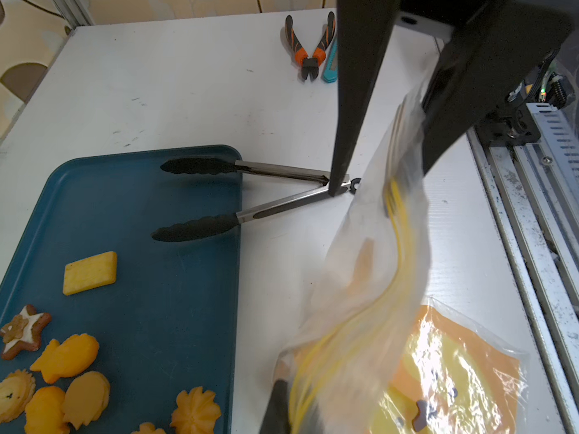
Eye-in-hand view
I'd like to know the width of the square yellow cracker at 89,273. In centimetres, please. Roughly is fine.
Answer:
I'd put it at 3 centimetres.
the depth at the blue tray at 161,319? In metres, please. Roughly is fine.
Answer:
0.28 metres or so.
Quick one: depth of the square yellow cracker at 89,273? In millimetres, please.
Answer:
Somewhere near 301 millimetres.
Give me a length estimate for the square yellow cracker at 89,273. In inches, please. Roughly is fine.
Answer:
I'd guess 2 inches.
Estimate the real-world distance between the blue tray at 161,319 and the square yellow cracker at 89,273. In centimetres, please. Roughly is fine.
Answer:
It's about 10 centimetres.
